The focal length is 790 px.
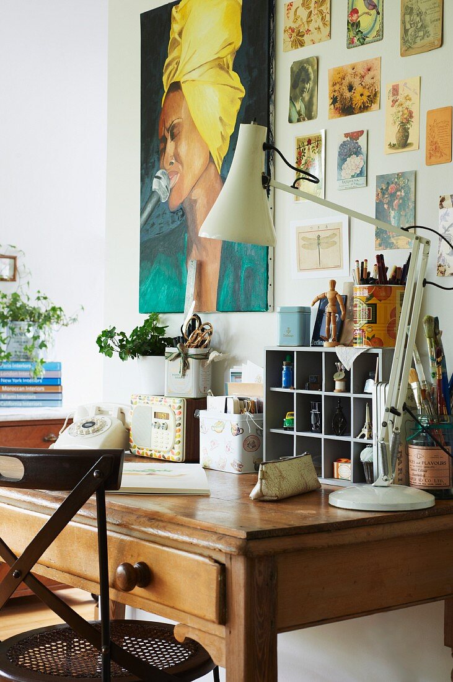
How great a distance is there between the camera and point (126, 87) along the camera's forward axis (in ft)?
8.48

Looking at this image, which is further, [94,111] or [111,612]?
[94,111]

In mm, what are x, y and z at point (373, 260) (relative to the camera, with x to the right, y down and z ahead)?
(348, -190, 1869)

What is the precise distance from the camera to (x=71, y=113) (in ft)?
12.6

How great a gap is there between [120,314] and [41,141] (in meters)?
1.61

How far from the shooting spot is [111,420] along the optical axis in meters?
2.30

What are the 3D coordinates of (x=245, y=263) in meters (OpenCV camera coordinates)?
(0.05, -0.21, 2.15)

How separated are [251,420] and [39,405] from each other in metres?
1.55

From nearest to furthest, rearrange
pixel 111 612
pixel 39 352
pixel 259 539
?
pixel 259 539, pixel 111 612, pixel 39 352

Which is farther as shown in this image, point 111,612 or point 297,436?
point 111,612

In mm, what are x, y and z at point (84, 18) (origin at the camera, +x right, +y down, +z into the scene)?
(-582, -1321, 3234)

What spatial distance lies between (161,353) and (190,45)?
91cm

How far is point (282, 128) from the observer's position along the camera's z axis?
82.3 inches

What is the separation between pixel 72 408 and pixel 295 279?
1.55 meters

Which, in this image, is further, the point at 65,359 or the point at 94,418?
the point at 65,359

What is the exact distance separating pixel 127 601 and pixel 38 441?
1.68 m

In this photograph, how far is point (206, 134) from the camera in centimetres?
226

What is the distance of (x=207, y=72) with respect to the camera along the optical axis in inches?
89.0

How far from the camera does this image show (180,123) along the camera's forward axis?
2350 millimetres

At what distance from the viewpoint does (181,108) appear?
7.68 ft

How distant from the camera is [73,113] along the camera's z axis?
151 inches

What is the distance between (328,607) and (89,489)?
434mm

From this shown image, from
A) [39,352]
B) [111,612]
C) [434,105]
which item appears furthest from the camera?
[39,352]
